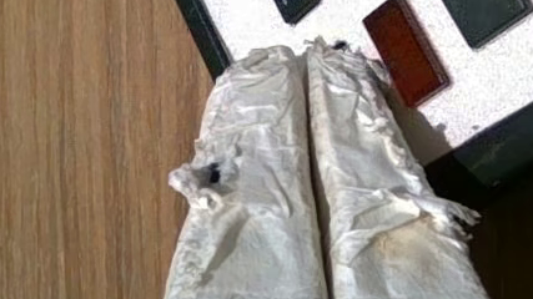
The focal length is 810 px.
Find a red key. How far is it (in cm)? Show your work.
Location: (407, 49)
Edges: (381, 6), (430, 96)
Size in the image = sqrt((430 - 381)^2 + (96 - 6)^2) = 102 px
True size ≈ 1.5 cm
Distance from the camera = focal length * true size / size in the image = 810 * 1.5 / 102 = 11.9 cm
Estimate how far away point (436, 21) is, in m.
0.114
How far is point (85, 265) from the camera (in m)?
0.214
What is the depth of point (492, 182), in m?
0.111
